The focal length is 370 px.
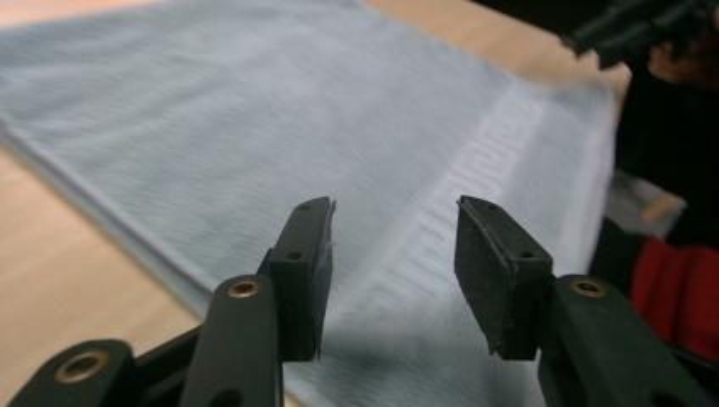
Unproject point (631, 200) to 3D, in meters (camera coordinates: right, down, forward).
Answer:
(1.137, -0.012, 1.527)

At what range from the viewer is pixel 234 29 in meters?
0.34

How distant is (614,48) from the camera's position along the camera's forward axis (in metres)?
0.30

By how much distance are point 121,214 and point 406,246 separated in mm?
149

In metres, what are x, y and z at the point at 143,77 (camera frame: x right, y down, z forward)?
(-0.158, -0.093, 0.267)

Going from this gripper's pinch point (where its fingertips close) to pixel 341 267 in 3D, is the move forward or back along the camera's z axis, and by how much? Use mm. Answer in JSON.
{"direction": "forward", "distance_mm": 74}

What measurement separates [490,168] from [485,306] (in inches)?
8.06

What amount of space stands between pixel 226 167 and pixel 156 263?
0.07 metres

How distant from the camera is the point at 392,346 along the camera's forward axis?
16.4cm

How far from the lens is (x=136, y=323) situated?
151 mm

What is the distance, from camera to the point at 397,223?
0.22 m

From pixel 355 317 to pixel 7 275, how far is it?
148mm

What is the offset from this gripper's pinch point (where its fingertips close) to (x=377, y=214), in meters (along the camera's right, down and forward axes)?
(0.001, -0.001, 0.104)

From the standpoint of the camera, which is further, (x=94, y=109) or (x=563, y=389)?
(x=94, y=109)

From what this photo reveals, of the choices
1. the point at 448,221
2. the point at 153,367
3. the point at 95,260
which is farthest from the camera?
the point at 448,221

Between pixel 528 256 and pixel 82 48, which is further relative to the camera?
pixel 82 48

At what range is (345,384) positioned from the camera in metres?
0.15

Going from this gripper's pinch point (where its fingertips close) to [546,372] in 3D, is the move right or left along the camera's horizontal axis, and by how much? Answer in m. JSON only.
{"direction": "right", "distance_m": 0.026}

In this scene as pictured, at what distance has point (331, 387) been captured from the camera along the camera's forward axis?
148mm

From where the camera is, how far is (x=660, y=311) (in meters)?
0.26

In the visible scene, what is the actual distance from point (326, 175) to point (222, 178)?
61 millimetres

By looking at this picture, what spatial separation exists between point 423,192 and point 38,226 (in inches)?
8.04

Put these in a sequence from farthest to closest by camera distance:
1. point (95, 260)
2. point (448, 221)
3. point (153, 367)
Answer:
point (448, 221)
point (95, 260)
point (153, 367)

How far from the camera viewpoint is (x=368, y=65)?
0.35m

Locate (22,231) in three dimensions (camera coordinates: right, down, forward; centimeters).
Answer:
(-15.5, 1.3, 16.8)

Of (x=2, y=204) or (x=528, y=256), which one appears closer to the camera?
(x=528, y=256)

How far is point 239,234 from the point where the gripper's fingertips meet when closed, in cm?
10.4
